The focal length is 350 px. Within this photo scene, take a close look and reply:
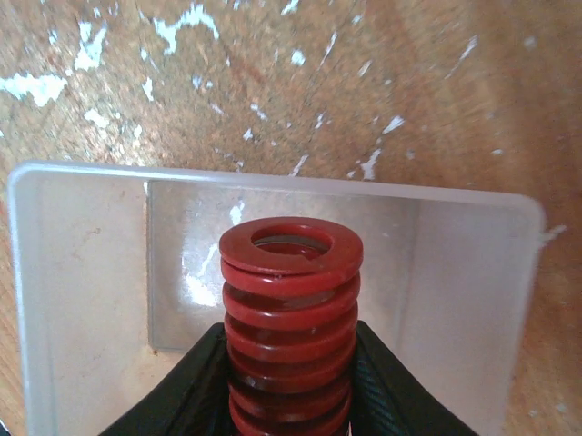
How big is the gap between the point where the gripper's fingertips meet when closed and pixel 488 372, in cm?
6.8

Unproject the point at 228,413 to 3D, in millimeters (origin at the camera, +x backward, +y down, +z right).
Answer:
(-83, 47, -14)

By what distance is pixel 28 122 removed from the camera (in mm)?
162

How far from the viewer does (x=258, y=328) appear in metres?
0.070

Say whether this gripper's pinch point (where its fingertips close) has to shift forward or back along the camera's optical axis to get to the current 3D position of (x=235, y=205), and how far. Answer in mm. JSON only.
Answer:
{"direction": "forward", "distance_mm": 70}

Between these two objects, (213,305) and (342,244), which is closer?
(342,244)

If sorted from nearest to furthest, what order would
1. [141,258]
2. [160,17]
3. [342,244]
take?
[342,244] → [160,17] → [141,258]

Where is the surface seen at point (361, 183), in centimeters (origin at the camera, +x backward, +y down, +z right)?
(-11.4, -1.0, 2.4)

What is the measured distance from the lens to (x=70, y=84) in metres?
0.158

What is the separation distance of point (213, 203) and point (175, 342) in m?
0.077

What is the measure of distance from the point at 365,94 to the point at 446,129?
40 millimetres

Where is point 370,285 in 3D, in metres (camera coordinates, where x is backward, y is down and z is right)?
(-0.171, 0.034, 0.040)

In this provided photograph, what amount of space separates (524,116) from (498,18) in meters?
0.043

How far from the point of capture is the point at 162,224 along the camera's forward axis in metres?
0.169

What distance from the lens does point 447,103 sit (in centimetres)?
15.5

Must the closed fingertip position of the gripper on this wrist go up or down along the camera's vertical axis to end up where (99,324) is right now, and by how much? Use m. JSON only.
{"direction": "down", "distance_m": 0.023}

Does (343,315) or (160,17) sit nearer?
(343,315)

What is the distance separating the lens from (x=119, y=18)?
0.152m

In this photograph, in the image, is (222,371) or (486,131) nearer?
(222,371)

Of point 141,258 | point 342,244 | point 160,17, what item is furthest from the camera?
point 141,258

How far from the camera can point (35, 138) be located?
16.3 cm

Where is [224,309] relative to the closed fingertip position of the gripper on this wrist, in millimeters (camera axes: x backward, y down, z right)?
(-81, 13, -33)

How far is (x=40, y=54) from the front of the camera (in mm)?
156

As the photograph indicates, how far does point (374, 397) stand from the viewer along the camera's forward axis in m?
0.065

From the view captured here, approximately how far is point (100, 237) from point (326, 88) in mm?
128

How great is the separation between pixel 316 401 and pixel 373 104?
12.5cm

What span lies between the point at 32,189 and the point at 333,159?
113 millimetres
